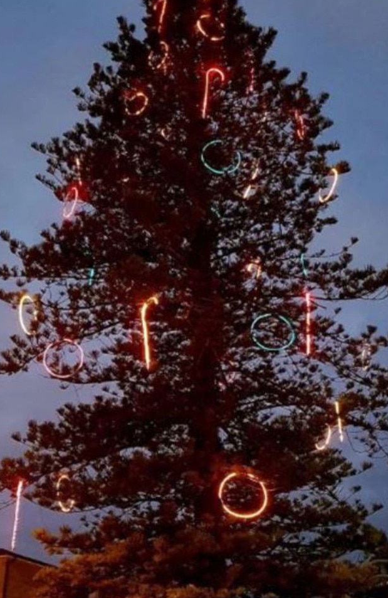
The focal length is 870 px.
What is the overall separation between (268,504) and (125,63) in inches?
245

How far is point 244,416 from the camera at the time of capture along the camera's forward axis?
1018 cm

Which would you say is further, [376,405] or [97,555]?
[376,405]

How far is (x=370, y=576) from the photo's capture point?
880cm

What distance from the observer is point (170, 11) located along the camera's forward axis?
39.1 feet

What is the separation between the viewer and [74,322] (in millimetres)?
10737

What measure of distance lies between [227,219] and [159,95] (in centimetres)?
192

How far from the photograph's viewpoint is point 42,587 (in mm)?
9372

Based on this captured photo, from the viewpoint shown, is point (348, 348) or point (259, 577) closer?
point (259, 577)

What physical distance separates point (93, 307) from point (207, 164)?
2.29 meters

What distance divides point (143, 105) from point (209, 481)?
16.8 feet

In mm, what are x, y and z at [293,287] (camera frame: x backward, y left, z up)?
(-10951, -1252, 150)

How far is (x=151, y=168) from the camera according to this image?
11207 millimetres

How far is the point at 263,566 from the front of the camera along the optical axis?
8.87 metres

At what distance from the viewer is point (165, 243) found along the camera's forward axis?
1018 cm

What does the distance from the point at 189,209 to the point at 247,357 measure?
190 cm

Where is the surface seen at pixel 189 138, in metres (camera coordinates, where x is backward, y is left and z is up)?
(-11.08, 0.06, 2.03)

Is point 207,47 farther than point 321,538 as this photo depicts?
Yes

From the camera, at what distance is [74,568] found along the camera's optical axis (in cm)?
897

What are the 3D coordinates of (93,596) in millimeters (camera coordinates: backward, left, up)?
(-9043, 1040, -3082)

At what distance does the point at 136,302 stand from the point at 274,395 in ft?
6.61
